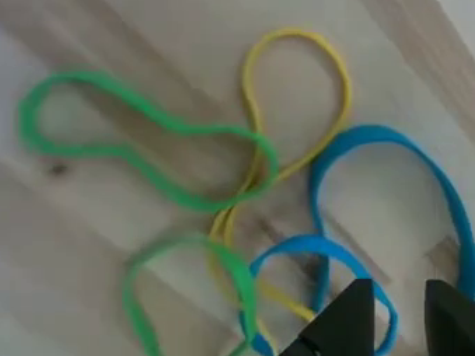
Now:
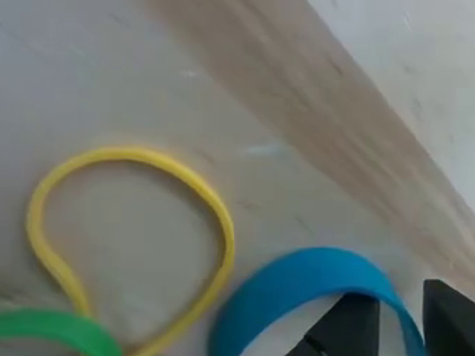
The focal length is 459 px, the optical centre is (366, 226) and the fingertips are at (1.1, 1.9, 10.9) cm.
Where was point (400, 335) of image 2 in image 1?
[444, 204]
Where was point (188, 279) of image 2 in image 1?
[319, 125]
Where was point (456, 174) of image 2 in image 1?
out of view
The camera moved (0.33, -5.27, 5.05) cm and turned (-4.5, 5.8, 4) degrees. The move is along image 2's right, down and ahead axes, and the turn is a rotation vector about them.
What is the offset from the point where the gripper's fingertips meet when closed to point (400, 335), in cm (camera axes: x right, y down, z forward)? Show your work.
Same point in image 1: (444, 204)
Lens distortion: small
Corrected for the turn = (444, 204) rotated by (4.5, -5.8, -4) degrees = (394, 164)
Disparity in y = 164 - 335 = -171 px
Pixels from centre = 164 - 226 = -62 px
Depth = (focal length * move down - pixels from centre * move ahead) / disparity = (459 * (-5.27) - (-62) * 5.05) / (-171) = (-2418.93 - (-313.1)) / (-171) = -2105.83 / (-171) = 12.3 cm
Right of the camera = (x - centre x) * depth / focal length = (400 - 366) * 12.3 / 459 = 0.9 cm
Down from the camera = (y - centre y) * depth / focal length = (335 - 226) * 12.3 / 459 = 2.9 cm
From the fingertips = (right, down, depth) - fingertips = (0.9, 2.9, 12.3) - (1.1, 1.9, 10.9) = (-0.2, 1.0, 1.4) cm
Would closing now pinch that exact spot? maybe
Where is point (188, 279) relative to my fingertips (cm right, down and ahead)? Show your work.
Same point in image 1: (319, 125)
Lens distortion: small
Corrected for the turn = (319, 125) rotated by (4.5, -5.8, -4) degrees = (261, 90)
Disparity in y = 90 - 279 = -189 px
Pixels from centre = 90 - 226 = -136 px
Depth = (focal length * move down - pixels from centre * move ahead) / disparity = (459 * (-5.27) - (-136) * 5.05) / (-189) = (-2418.93 - (-686.8)) / (-189) = -1732.13 / (-189) = 9.2 cm
Right of the camera = (x - centre x) * depth / focal length = (188 - 366) * 9.2 / 459 = -3.6 cm
Down from the camera = (y - centre y) * depth / focal length = (279 - 226) * 9.2 / 459 = 1.1 cm
From the fingertips = (right, down, depth) - fingertips = (-3.6, 1.1, 9.2) - (1.1, 1.9, 10.9) = (-4.7, -0.8, -1.7) cm
Would closing now pinch that exact spot? maybe
